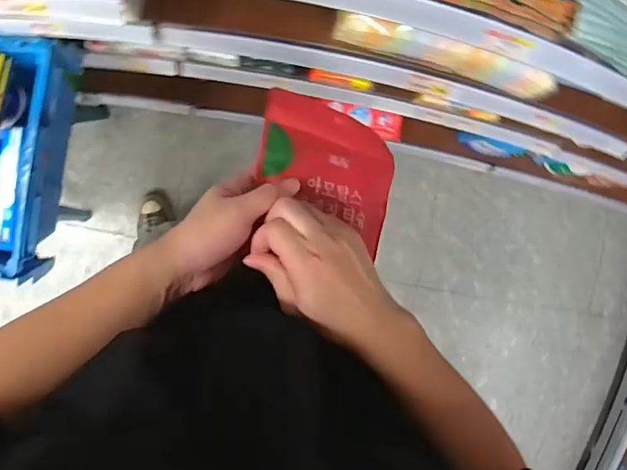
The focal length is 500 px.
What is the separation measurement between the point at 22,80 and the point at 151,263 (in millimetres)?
684

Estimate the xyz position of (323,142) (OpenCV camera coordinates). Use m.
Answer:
(0.011, -0.087, 0.470)

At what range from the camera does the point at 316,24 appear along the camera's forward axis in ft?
2.138

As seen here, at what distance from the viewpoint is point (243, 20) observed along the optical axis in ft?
2.162

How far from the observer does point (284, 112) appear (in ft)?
1.515

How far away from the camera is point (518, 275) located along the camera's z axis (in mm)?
1797

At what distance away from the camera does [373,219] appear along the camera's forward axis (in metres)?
0.505

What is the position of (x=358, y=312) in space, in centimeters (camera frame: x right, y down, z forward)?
(3.7, 5.9, 39.0)

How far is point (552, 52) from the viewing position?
1.638ft

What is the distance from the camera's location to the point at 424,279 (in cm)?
167.3

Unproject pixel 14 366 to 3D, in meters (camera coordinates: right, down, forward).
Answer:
(-0.225, 0.105, 0.326)

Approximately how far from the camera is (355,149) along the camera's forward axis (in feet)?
1.607

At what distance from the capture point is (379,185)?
51.1cm
